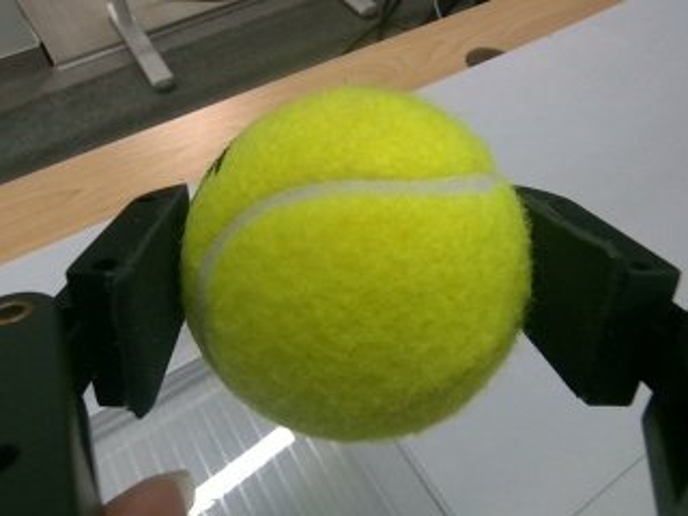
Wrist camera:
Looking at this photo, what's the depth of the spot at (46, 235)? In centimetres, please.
33.8 centimetres.
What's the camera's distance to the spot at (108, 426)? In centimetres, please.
24.0 centimetres.
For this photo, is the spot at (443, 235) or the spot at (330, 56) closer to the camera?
The spot at (443, 235).
